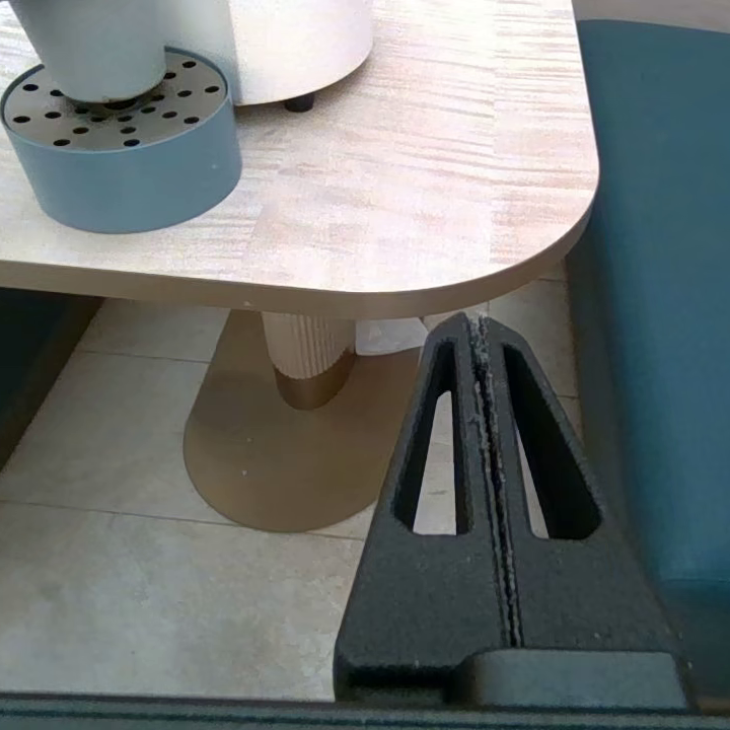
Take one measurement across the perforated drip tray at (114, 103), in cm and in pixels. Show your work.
Real size ≈ 11.5 cm
Opposite edges: (4, 118), (226, 89)
Apparent size = sqrt((226 - 4)^2 + (118 - 89)^2) = 224 px
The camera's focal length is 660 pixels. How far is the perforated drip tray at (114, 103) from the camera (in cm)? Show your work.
Depth = focal length * real size / apparent size = 660 * 11.5 / 224 = 33.9 cm
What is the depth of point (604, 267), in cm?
83.6
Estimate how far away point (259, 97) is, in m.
0.42
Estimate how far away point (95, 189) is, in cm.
32.7
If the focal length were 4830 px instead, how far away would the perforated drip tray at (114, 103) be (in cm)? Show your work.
Depth = focal length * real size / apparent size = 4830 * 11.5 / 224 = 248.0 cm
